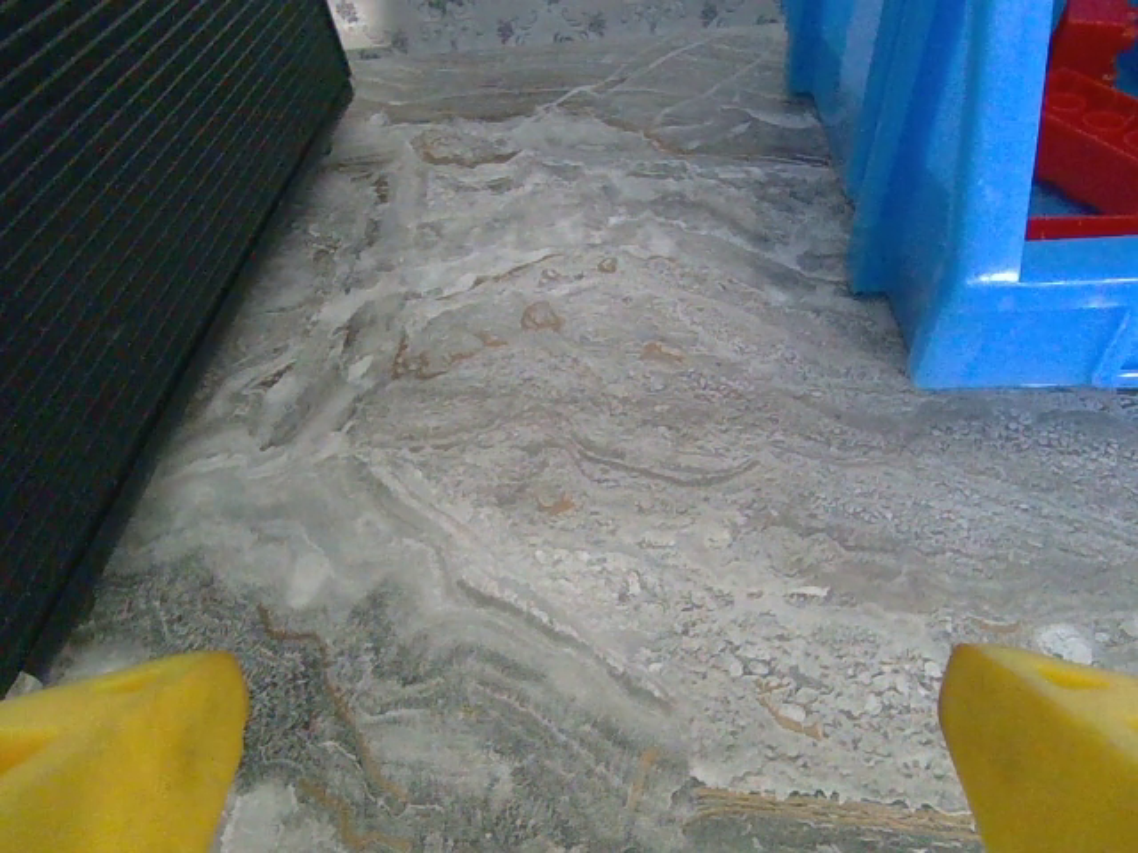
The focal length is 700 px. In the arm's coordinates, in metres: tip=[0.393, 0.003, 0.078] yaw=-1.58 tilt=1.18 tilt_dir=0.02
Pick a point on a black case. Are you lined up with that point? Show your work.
Black case: pixel (160, 119)
Going straight down, the gripper lands at: (611, 808)
Offset right in the image ≈ -0.118 m
Offset up in the image ≈ 0.158 m
Image right, in the arm's axes = (cos(yaw), sin(yaw)) = (cos(-1.58), sin(-1.58)) = (-0.009, -1.000)
Image up, in the arm's axes = (-sin(yaw), cos(yaw)) = (1.000, -0.009)
Move = offset right * image right + offset up * image up = -0.118 * (-0.009, -1.000) + 0.158 * (1.000, -0.009) = (0.159, 0.117) m
Goal = tip + move = (0.393, 0.003) + (0.159, 0.117) = (0.552, 0.120) m
Distance to move = sqrt(0.159^2 + 0.117^2) = 0.197 m
Lined up (within 0.02 m)? 0.197 >= 0.02, so no
